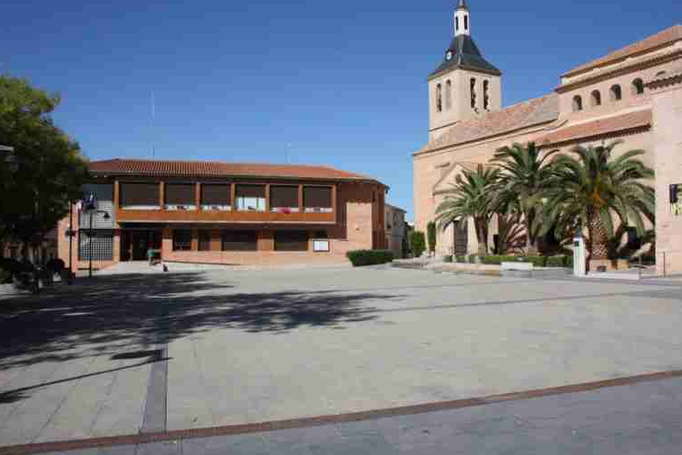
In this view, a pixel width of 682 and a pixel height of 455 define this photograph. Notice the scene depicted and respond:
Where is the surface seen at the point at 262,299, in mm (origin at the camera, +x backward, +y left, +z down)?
(-16330, 2320, 2146)

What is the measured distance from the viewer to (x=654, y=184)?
2590 centimetres

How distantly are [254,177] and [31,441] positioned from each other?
36843 mm

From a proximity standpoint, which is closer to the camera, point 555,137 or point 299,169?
point 555,137

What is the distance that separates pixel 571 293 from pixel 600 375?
10687mm

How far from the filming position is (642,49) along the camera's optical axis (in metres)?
31.9

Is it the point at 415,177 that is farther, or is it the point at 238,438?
the point at 415,177

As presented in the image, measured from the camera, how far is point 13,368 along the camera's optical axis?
7386 mm

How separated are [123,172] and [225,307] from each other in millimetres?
27388

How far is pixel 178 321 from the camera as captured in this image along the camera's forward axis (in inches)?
471

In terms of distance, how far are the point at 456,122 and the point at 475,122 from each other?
4.76 m

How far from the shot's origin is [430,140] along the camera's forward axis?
5643cm

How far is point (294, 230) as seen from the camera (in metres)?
42.4

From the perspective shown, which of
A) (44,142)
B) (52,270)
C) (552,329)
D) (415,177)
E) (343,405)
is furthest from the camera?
(415,177)

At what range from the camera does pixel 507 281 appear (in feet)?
71.9

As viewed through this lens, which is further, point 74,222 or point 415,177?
point 415,177

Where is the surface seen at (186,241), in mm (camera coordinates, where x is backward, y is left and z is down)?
(-40071, 11251, 1014)

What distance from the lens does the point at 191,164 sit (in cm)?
4248

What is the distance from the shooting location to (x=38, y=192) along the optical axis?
1920 centimetres

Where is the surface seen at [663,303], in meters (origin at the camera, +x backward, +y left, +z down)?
(-13.67, -8.01, 1.89)

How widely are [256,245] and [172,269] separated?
21.3ft

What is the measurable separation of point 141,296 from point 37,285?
14.7 ft

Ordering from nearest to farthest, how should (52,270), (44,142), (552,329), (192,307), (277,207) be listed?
(552,329), (192,307), (44,142), (52,270), (277,207)
